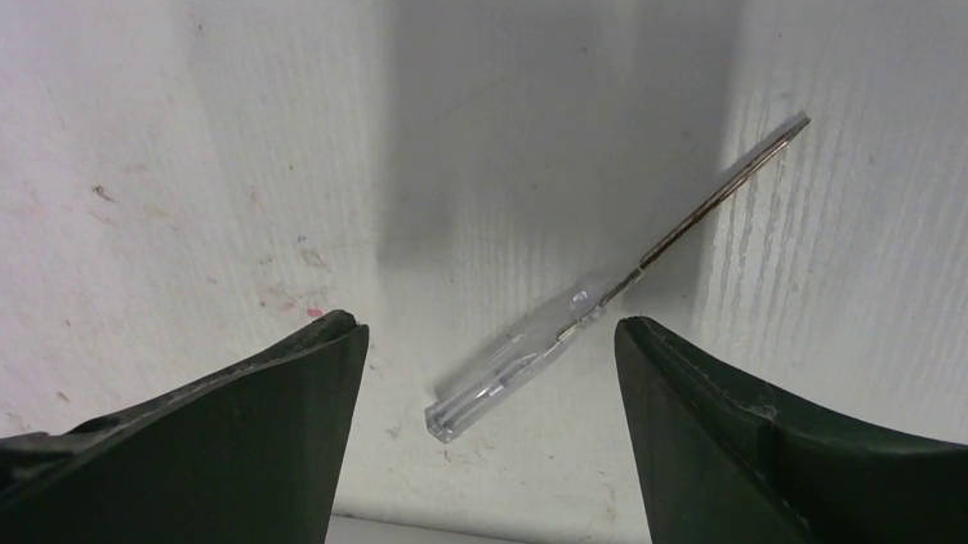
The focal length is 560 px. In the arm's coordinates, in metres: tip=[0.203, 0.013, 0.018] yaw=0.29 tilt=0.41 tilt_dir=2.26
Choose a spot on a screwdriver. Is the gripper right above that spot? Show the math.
Screwdriver: at (521, 353)
Where the gripper would land: (497, 291)
Gap right in the image ≈ 0.008 m
Gap up in the image ≈ -0.022 m
Image right, in the arm's axes = (cos(yaw), sin(yaw)) = (cos(0.29), sin(0.29)) = (0.958, 0.286)
Image up, in the arm's axes = (-sin(yaw), cos(yaw)) = (-0.286, 0.958)
Move = gap right × image right + gap up × image up = 0.008 × (0.958, 0.286) + (-0.022) × (-0.286, 0.958) = (0.014, -0.019) m
New position = tip + move = (0.203, 0.013) + (0.014, -0.019) = (0.217, -0.006) m
Distance to move = √(0.014² + (-0.019)²) = 0.024 m
Lined up (within 0.02 m)? 0.024 ≥ 0.02, so no
